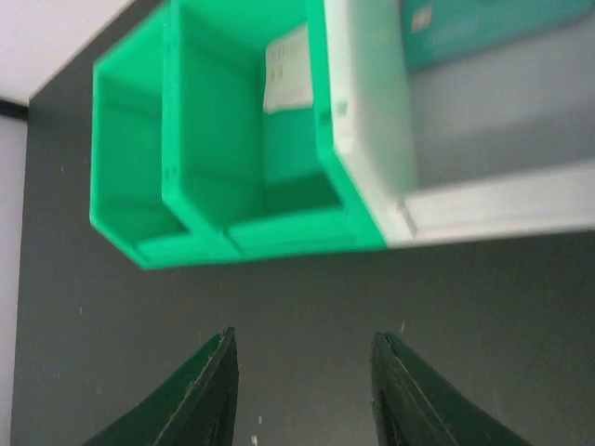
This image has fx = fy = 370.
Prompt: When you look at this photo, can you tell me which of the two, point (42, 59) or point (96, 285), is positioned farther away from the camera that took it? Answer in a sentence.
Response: Point (42, 59) is more distant.

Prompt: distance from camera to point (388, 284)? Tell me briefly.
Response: 8.6 inches.

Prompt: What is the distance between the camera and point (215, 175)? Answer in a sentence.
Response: I'd say 9.7 inches.

